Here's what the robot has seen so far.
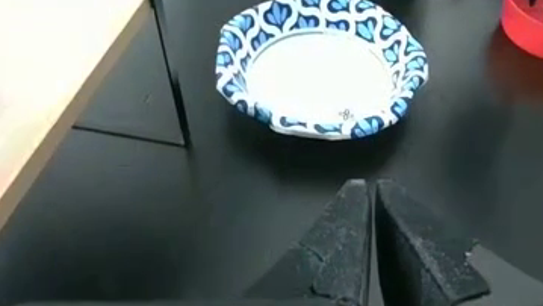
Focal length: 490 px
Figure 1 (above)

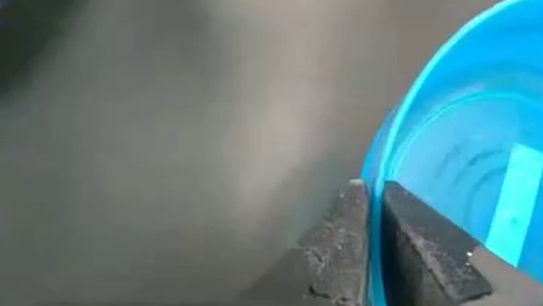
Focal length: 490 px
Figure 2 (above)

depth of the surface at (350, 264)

The surface at (350, 264) sits about 0.068 m away.

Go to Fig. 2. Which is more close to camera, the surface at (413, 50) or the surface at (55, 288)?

That would be the surface at (55, 288).

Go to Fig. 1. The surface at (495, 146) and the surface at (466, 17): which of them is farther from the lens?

The surface at (466, 17).

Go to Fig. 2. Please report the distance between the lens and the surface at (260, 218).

The depth is 0.242 m.

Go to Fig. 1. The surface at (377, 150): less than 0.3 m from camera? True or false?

false

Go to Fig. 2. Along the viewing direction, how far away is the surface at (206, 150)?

Roughly 0.247 m from the viewpoint.

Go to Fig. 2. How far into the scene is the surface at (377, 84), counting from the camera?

Looks like 0.263 m.

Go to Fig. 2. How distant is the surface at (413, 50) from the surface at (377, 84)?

Somewhere around 0.031 m.

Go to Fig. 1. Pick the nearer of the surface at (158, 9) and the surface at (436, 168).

It looks like the surface at (158, 9) is nearer.

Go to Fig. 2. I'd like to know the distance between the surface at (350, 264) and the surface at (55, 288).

0.196 m

